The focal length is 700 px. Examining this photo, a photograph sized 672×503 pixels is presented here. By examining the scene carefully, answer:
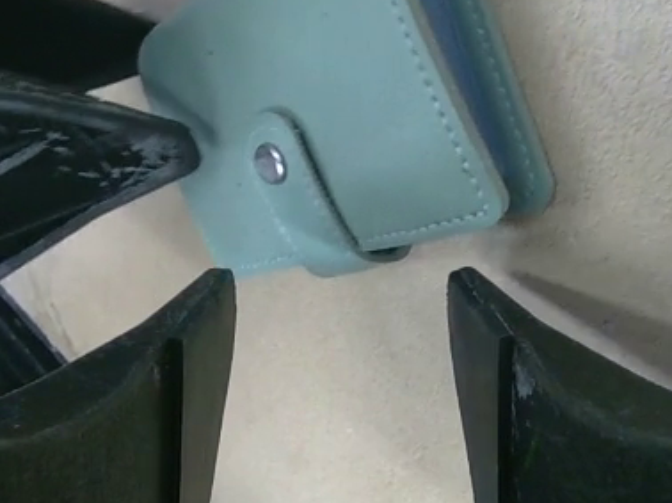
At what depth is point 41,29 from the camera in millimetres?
196

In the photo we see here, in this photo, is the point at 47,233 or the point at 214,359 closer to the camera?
the point at 214,359

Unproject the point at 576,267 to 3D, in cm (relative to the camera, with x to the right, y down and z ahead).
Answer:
(4.9, 0.3, 14.1)

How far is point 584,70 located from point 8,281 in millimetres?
424

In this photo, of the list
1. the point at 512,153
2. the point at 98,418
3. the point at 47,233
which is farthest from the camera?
the point at 47,233

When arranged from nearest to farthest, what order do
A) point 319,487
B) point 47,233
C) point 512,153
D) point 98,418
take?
point 98,418 < point 512,153 < point 47,233 < point 319,487

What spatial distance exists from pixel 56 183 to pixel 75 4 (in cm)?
6.4

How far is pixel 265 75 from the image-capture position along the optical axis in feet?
0.509

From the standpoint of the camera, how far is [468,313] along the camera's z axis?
0.411 ft

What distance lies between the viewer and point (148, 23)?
20.4 centimetres

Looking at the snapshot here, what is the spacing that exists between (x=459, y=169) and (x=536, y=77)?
25mm

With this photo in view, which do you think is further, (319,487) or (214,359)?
(319,487)

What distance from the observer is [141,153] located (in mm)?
164

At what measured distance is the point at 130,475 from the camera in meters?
0.079

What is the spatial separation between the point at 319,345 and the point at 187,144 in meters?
0.082

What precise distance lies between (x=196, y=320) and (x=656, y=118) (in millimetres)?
85

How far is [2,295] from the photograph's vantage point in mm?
482

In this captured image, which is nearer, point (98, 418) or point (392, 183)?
point (98, 418)

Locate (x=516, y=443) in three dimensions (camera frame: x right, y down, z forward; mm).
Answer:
(24, 25, 92)

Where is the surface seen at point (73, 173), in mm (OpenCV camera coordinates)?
(-61, -18, 161)

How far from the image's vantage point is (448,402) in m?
0.186

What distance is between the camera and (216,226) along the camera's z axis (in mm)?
193
